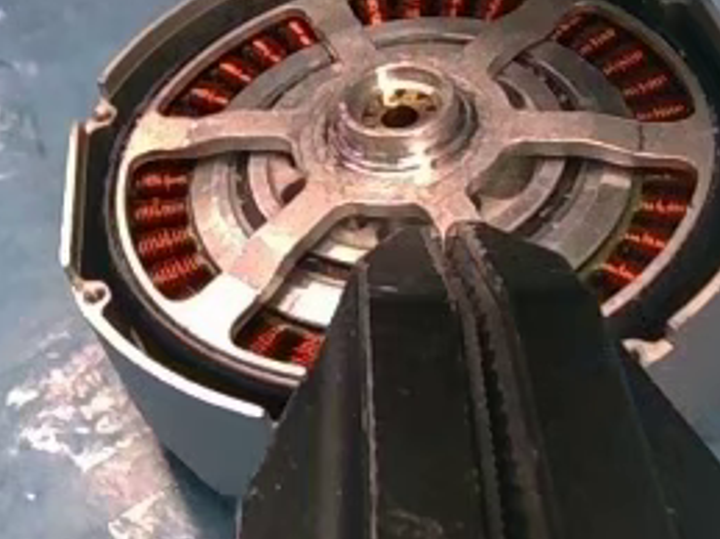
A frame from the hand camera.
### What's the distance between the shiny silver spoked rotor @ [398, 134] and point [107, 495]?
Taking depth into account, the shiny silver spoked rotor @ [398, 134] and point [107, 495] are 65 millimeters apart.

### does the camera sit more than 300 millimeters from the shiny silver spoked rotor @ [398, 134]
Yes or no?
no

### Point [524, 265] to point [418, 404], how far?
distance from point [524, 265] to point [418, 404] is roughly 18 millimeters

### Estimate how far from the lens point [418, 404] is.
Relative to the camera, point [418, 404] sits at a depth of 72 millimeters.

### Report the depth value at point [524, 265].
Along the camera's viewing axis, point [524, 265] is 85 millimeters out.

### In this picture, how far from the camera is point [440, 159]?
The distance from the camera to point [440, 159] is 143 millimeters.

